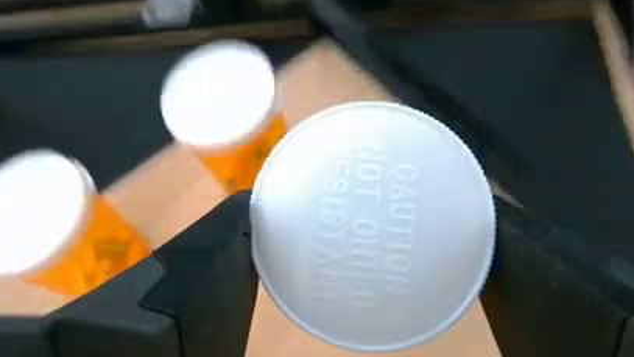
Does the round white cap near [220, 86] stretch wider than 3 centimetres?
yes
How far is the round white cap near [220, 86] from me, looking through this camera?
19.3 centimetres
